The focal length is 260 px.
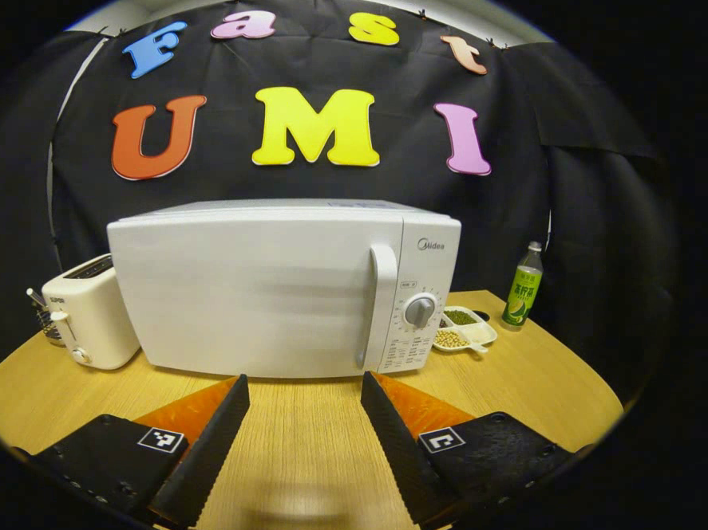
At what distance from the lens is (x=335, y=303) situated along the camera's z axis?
258 mm

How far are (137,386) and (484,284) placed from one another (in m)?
0.920

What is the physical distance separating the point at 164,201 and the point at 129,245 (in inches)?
16.25

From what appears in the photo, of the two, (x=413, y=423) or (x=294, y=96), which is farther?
(x=294, y=96)

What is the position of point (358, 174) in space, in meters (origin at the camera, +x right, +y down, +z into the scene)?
(0.019, -0.253, 0.593)

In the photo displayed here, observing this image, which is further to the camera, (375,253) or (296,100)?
(296,100)

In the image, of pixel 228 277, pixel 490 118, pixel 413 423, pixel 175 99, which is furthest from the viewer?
pixel 490 118

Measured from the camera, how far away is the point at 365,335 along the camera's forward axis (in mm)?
274

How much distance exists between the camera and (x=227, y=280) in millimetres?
226

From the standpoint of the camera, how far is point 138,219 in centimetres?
19.3

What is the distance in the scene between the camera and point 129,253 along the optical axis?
0.187m

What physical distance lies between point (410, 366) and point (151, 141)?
0.795 metres

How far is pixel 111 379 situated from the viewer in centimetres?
20.1

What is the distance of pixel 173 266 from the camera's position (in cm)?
20.7

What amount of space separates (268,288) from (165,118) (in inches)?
25.04

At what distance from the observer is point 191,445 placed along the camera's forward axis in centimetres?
5.7

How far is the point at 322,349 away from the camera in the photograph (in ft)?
0.903

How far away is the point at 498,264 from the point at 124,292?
3.082 ft

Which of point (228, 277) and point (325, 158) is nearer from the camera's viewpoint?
point (228, 277)

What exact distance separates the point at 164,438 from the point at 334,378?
10.99 inches

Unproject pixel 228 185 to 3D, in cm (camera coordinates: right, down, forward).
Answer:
(-29.0, -22.0, 52.6)

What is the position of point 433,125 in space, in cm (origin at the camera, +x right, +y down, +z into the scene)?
(24.3, -44.1, 59.8)

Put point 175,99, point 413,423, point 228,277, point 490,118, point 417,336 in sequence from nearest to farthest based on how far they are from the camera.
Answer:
point 413,423 < point 228,277 < point 417,336 < point 175,99 < point 490,118
